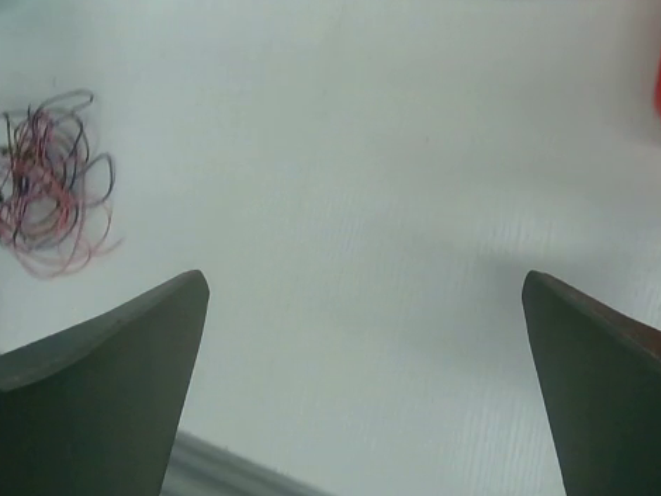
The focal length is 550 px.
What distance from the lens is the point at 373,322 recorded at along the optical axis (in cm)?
38.6

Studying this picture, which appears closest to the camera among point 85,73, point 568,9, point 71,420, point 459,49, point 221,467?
point 71,420

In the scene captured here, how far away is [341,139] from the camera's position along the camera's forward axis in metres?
0.40

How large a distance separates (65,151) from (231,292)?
0.769 feet

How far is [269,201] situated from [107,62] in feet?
0.74

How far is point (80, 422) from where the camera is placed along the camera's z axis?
0.09m

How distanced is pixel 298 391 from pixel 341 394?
35 mm

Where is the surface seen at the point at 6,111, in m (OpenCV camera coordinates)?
(-0.332, -0.140, 0.575)

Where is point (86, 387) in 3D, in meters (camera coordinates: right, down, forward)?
(-0.039, 0.022, 0.091)

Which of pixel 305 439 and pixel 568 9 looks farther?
pixel 305 439

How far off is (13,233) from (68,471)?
1.797ft

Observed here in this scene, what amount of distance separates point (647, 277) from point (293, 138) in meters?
0.26

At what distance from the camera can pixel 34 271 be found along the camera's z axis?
1.792 feet

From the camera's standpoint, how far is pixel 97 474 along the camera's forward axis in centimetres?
9.6

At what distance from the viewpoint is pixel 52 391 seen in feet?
0.27

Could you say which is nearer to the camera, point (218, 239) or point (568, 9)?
point (568, 9)

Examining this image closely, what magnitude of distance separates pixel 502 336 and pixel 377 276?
0.307ft

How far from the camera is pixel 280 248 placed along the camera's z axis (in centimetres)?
42.1

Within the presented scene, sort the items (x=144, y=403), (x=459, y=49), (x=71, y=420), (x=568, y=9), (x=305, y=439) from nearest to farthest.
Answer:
1. (x=71, y=420)
2. (x=144, y=403)
3. (x=568, y=9)
4. (x=459, y=49)
5. (x=305, y=439)

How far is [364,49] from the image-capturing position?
1.296 ft

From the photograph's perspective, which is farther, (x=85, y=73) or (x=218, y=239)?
(x=85, y=73)

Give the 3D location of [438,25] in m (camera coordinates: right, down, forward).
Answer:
(0.075, -0.154, 0.370)

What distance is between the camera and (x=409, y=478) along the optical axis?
14.67 inches
